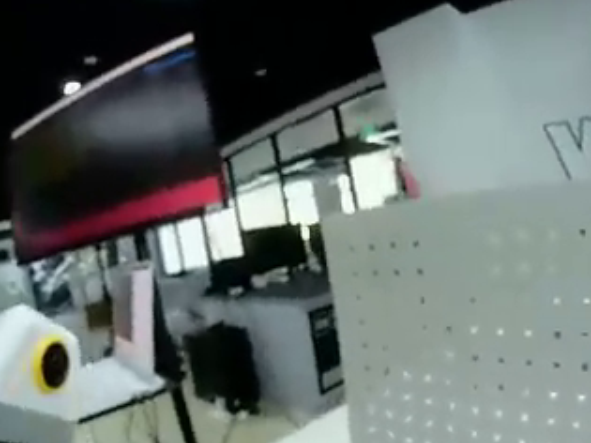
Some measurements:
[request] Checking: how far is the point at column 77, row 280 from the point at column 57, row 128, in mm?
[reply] Around 4095 mm, point to point.
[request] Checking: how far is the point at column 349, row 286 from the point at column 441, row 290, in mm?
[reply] Around 108 mm, point to point.
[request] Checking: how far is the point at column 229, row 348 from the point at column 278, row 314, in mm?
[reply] Around 409 mm, point to point.
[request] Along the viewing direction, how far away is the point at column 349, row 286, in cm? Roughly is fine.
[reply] Around 41 cm.
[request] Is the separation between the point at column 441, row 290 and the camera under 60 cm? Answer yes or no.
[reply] yes
